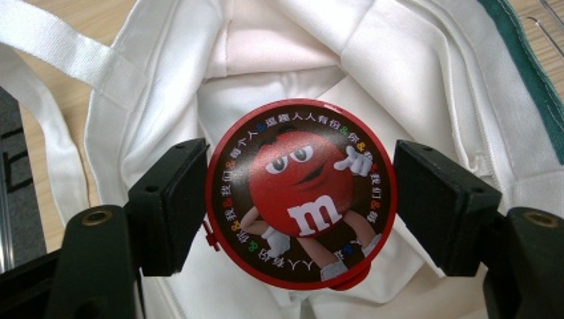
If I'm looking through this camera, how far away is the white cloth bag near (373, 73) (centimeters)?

19.9

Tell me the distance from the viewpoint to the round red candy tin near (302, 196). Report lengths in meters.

0.083

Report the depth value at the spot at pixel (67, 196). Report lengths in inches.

9.0

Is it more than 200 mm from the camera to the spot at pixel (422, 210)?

nope

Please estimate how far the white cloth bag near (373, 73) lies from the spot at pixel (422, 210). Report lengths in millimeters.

139

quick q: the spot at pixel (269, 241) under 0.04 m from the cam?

nope

